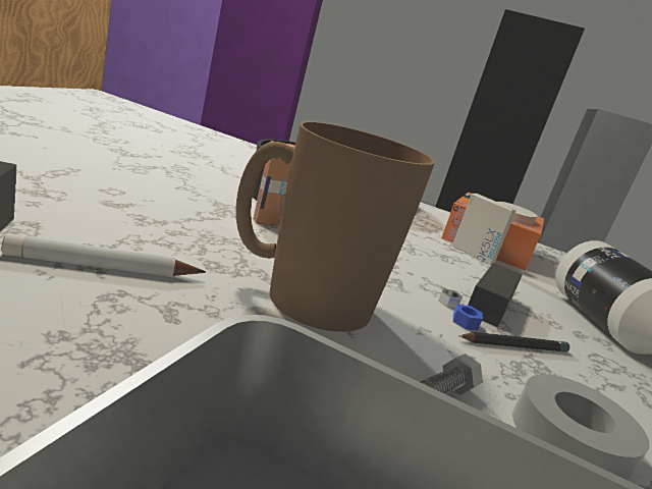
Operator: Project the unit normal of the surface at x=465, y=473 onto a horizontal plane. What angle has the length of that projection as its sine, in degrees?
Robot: 90 deg
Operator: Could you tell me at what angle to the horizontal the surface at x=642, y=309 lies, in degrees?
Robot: 71 deg
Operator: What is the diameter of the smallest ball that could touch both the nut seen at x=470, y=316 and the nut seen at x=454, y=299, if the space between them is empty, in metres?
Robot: 0.011m
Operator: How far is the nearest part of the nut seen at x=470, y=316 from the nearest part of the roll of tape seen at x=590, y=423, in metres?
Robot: 0.076m
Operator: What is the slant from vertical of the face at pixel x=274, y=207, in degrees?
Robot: 0 deg
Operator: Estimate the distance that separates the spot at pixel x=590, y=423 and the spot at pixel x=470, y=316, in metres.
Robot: 0.107m
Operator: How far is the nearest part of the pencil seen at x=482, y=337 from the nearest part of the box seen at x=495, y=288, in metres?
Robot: 0.021m
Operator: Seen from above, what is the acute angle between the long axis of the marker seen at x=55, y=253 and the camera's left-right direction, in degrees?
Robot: 13 deg
